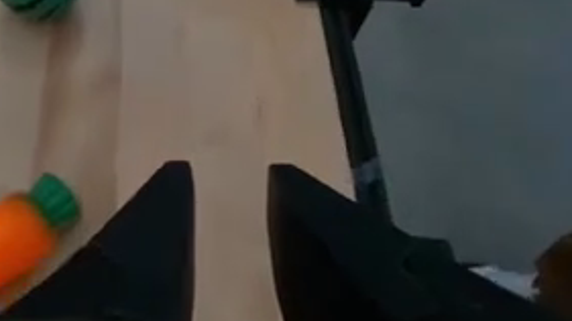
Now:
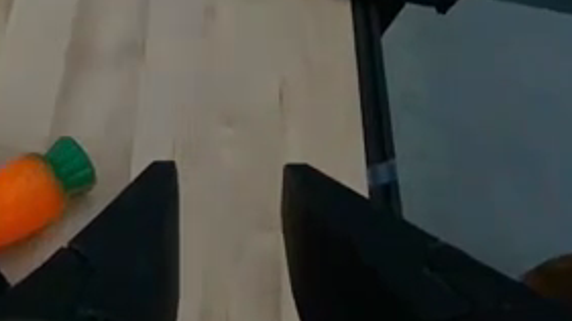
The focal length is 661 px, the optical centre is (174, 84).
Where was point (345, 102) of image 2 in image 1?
[322, 107]
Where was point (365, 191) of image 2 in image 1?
[352, 195]
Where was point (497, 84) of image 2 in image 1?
[488, 68]
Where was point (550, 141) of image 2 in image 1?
[547, 118]
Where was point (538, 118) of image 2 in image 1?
[533, 97]
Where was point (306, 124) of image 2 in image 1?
[286, 133]
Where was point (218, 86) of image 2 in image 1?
[196, 105]
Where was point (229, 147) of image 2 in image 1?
[211, 164]
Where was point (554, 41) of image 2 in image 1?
[539, 19]
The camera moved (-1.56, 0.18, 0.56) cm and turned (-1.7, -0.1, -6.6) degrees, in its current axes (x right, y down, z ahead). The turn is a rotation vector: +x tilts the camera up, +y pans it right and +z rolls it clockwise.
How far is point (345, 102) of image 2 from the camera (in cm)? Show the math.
In image 1: (322, 107)
Lens distortion: small
Corrected for the turn = (322, 107) rotated by (1.7, 0.1, 6.6) degrees = (321, 104)
Parallax in x = 321 - 345 = -24 px
Pixels from centre = 321 - 174 = 147 px
Depth = (focal length * move right - pixels from centre * move ahead) / parallax = (661 * (-1.56) - 147 * 0.56) / (-24) = (-1031.16 - 82.32) / (-24) = -1113.48 / (-24) = 46.4 cm
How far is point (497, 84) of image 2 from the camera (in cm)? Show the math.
In image 1: (488, 68)
Lens distortion: small
Corrected for the turn = (488, 68) rotated by (1.7, 0.1, 6.6) degrees = (490, 85)
Parallax in x = 490 - 497 = -7 px, too small to triangulate
Depth by eye: about 162.1 cm
